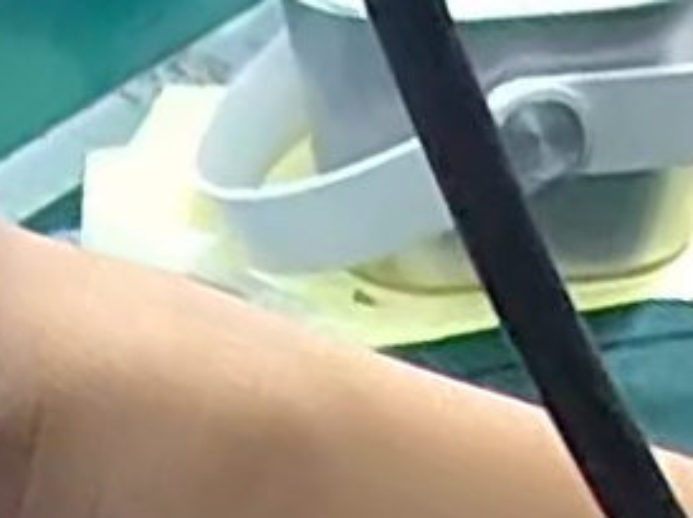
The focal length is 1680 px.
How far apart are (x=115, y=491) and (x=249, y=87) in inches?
17.42

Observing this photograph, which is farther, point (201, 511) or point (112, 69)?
point (112, 69)

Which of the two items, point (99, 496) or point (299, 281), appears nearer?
point (99, 496)

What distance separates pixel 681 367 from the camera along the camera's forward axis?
48.6 cm

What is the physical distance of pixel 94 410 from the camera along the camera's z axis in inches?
5.70

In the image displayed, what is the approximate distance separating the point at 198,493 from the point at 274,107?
1.419 feet

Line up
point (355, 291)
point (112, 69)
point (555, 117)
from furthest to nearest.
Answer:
point (112, 69) > point (355, 291) > point (555, 117)

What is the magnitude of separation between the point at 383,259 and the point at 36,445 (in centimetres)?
38.2

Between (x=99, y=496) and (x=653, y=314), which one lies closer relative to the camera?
(x=99, y=496)

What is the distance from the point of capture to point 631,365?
0.494m

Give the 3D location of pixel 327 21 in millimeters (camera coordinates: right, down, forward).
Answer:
(-5, -66, 474)

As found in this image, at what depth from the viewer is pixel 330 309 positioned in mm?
534

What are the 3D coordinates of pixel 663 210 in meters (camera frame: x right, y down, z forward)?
(0.098, -0.015, 0.514)

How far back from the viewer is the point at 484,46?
0.475 meters

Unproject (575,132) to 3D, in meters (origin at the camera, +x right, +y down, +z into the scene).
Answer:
(0.065, -0.036, 0.476)

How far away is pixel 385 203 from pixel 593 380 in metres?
0.347

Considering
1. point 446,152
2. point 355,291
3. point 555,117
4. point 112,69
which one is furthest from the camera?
point 112,69

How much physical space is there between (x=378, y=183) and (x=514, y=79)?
0.052 m

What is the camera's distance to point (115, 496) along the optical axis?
148 millimetres

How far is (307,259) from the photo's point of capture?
52.5 centimetres

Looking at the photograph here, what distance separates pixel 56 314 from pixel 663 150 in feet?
1.205

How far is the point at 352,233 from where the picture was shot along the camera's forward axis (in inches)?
20.16

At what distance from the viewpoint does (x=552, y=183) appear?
1.570 ft
